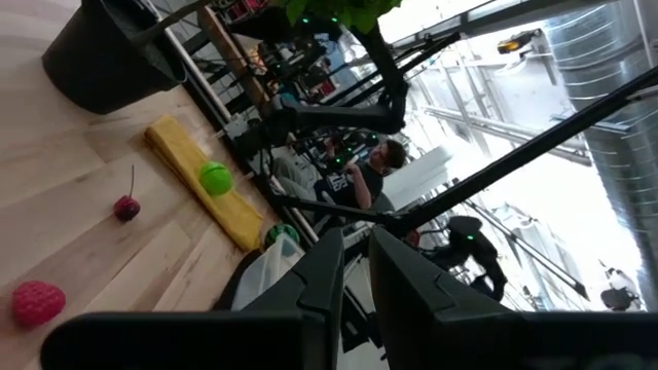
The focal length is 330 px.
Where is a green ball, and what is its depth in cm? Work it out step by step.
Pixel: (216, 179)
Edge pixels: (202, 166), (228, 191)
Span in pixels = √((228 - 202)² + (191 - 166)²) = 36 px
True span ≈ 5.4 cm
Distance = focal length · true span / span in pixels = 330 · 5.4 / 36 = 49.5 cm
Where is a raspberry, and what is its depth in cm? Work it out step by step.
Pixel: (37, 297)
Edge pixels: (39, 282), (39, 325)
Span in pixels = 325 - 282 = 43 px
True span ≈ 2.6 cm
Distance = focal length · true span / span in pixels = 330 · 2.6 / 43 = 20.0 cm
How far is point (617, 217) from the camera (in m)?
2.744
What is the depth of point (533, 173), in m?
4.026
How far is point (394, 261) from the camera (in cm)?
8.0
